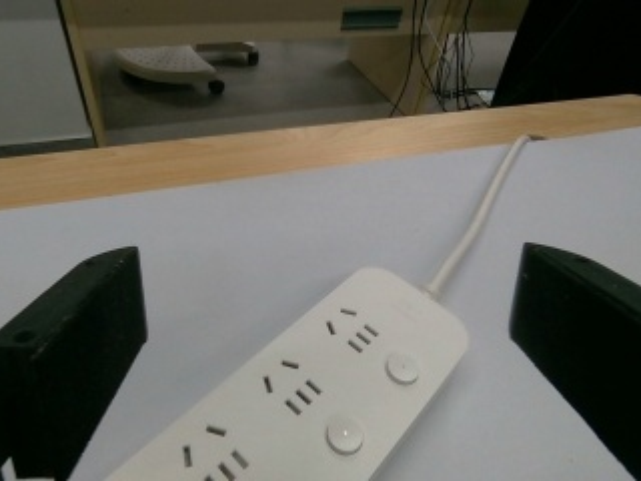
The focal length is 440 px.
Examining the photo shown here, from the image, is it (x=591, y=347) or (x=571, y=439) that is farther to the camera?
(x=571, y=439)

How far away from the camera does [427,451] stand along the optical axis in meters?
0.205

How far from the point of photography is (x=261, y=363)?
18.9 centimetres

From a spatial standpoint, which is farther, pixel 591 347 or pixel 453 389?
pixel 453 389

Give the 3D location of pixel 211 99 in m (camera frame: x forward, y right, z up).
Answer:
(1.560, -0.403, 0.520)

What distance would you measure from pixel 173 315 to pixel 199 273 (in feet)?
0.108

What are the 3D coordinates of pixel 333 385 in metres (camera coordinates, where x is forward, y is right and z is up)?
(0.187, 0.005, -0.062)

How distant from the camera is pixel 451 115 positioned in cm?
49.1

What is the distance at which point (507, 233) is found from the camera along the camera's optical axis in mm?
329

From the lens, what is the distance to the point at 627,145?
1.493 feet

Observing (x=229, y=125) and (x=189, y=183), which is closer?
(x=189, y=183)

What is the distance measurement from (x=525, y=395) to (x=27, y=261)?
11.37 inches

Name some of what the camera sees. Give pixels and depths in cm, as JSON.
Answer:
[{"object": "power strip", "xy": [327, 401], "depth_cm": 18.2}]

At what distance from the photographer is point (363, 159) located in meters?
0.405

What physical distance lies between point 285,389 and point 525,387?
0.442ft

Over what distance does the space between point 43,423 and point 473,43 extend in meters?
1.781

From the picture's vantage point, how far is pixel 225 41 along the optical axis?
123.8 centimetres

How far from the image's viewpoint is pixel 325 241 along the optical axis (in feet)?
0.962
